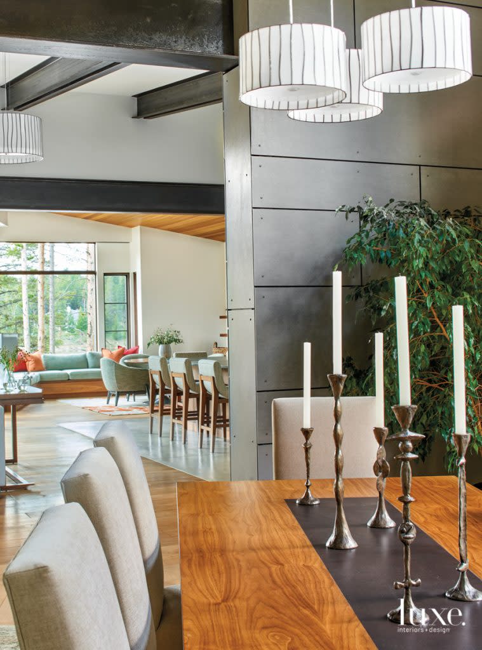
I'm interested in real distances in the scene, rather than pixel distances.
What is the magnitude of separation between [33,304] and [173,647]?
13351 mm

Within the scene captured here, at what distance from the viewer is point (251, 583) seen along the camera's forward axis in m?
1.54

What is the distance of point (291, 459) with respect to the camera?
279 cm

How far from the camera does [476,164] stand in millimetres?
4840

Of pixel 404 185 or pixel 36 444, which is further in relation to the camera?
pixel 36 444

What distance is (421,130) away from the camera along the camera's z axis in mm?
4703

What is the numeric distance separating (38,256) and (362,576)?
13.8 m

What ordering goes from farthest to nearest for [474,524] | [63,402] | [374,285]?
[63,402] > [374,285] > [474,524]

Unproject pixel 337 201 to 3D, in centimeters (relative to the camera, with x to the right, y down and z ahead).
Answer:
(60, -77, 452)

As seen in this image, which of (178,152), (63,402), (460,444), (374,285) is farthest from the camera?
(63,402)

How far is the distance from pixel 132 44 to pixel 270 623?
143 inches

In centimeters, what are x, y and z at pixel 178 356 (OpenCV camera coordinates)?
(-102, 51, 1174)

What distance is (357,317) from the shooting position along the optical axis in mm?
4445

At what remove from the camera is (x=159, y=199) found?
7738 millimetres

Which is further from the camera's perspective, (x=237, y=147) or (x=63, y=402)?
(x=63, y=402)

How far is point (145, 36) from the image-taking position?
4.23 metres

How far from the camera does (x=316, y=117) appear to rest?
2771 millimetres

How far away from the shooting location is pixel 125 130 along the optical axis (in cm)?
769

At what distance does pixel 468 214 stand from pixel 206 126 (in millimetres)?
4277

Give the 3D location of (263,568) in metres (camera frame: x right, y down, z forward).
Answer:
(0.05, 0.55, 1.64)

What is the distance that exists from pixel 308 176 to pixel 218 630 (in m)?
3.50

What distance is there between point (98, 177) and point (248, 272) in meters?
3.71

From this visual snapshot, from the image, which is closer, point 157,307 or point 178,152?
point 178,152
